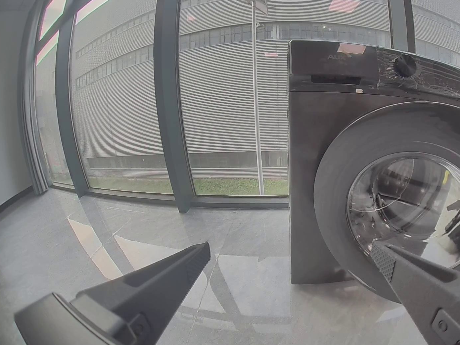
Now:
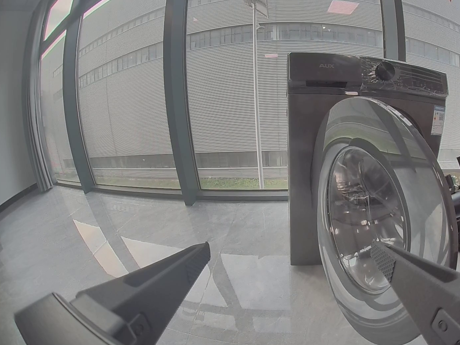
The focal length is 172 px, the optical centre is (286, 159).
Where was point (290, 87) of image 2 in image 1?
[292, 83]
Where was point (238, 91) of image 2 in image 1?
[235, 90]
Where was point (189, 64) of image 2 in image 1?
[183, 61]
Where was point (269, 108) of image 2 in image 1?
[269, 106]
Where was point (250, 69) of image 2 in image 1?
[249, 67]
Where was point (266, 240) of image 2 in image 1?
[265, 254]
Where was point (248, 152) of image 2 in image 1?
[247, 152]
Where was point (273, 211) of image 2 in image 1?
[272, 220]
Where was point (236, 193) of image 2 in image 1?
[233, 200]
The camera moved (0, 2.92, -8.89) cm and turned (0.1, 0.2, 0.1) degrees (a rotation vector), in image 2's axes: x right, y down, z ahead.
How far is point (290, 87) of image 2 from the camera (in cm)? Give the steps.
In image 1: (292, 83)
Lens distortion: small
With the camera's turn undone = (292, 83) rotated by (-0.1, -0.2, -0.1) degrees = (291, 83)
Shift in y = 83 − 87 = -4 px, too small to triangulate
Depth by eye ≈ 45.9 cm
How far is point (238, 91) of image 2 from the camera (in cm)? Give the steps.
In image 1: (235, 90)
Lens distortion: too large to triangulate
Depth by eye ≈ 106.4 cm
